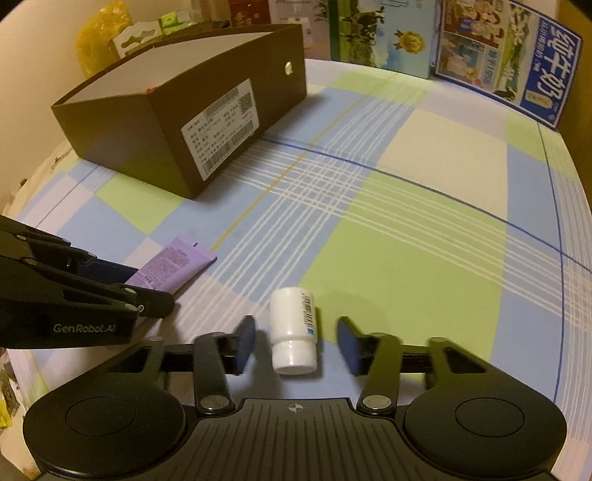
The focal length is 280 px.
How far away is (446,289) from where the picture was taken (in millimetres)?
179

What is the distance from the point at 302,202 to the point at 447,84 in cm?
42.7

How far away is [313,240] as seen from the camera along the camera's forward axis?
213mm

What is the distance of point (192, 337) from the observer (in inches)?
6.74

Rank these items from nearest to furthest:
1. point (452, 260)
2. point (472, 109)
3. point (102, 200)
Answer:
point (452, 260) < point (102, 200) < point (472, 109)

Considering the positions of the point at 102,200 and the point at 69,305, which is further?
the point at 102,200

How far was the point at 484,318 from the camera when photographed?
0.16 meters

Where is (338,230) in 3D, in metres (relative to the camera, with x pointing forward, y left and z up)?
(0.217, -0.033, 0.020)

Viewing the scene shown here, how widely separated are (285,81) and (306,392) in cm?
33.4

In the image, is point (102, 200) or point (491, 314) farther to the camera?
point (102, 200)

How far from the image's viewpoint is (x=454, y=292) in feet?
0.58

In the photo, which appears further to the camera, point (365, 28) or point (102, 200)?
point (365, 28)

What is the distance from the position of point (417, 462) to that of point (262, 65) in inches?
12.80

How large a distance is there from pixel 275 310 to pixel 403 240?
124 millimetres

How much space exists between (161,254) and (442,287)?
21.5 centimetres

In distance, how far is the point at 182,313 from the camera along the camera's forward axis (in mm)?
183

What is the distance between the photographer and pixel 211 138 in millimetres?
235

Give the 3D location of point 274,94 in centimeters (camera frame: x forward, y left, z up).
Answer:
(29.1, 2.7, 19.1)

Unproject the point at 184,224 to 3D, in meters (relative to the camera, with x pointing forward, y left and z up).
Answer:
(0.234, 0.101, 0.028)

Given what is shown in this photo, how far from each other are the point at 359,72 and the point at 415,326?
46.1 cm

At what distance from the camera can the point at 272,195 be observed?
24.6 centimetres

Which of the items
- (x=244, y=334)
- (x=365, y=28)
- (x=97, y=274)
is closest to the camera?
(x=244, y=334)

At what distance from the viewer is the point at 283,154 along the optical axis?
282 mm
